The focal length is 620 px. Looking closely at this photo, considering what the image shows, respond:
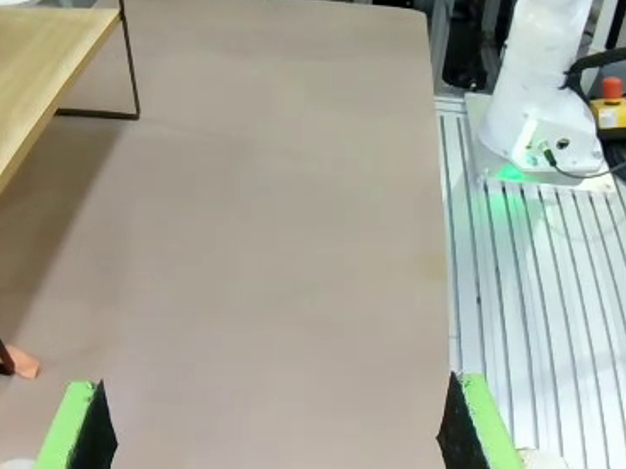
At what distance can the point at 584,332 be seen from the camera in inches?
29.90

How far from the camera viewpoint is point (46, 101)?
534 mm

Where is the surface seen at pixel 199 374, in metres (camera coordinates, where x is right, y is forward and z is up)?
(-0.099, 0.534, -0.126)

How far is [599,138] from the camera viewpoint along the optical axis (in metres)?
1.02

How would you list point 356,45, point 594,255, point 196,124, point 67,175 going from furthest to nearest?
point 356,45 → point 594,255 → point 196,124 → point 67,175

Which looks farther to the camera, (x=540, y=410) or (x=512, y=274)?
(x=512, y=274)

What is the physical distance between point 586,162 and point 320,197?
0.53m

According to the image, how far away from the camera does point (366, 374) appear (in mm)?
544

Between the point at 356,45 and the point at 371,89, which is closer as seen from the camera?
the point at 371,89

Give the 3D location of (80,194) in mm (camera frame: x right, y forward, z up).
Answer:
(-269, 682, 46)

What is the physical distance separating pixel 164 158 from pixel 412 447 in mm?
448

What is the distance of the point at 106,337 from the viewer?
1.811 feet

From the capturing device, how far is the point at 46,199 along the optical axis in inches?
26.52

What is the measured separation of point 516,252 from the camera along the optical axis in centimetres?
85.2

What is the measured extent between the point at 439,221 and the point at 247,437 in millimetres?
328

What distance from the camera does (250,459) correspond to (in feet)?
1.58

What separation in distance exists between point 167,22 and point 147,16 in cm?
5.4

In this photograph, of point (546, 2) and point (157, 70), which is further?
point (157, 70)

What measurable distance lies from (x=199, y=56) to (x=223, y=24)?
0.11 meters

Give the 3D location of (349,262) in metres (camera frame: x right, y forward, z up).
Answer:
(0.038, 0.635, -0.029)

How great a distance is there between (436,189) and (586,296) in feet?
0.94

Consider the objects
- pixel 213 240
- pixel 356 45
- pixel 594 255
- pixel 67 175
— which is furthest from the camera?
pixel 356 45

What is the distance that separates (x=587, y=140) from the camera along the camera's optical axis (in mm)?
951
